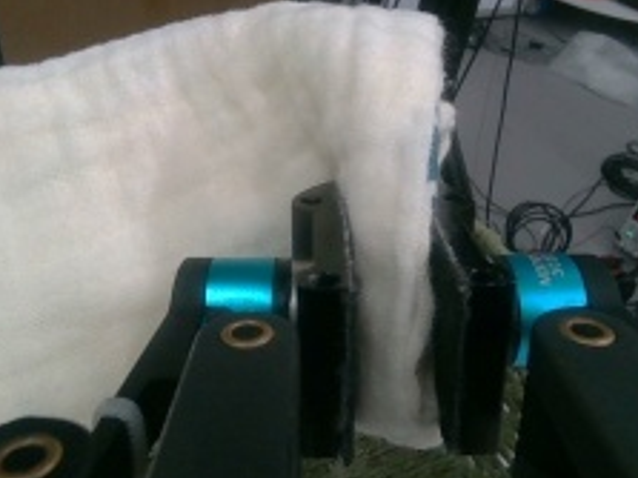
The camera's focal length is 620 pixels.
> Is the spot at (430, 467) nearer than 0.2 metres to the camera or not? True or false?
false
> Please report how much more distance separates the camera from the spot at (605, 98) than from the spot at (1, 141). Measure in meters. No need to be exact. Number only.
1.9
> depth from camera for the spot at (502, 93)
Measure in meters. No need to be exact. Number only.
2.0
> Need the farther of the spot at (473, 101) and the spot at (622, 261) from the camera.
spot at (473, 101)
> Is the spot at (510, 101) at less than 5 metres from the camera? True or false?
true
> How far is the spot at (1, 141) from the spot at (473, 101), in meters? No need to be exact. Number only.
1.9
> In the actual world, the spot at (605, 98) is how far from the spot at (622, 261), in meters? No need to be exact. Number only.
0.9
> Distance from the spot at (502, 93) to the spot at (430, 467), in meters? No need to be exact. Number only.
1.9
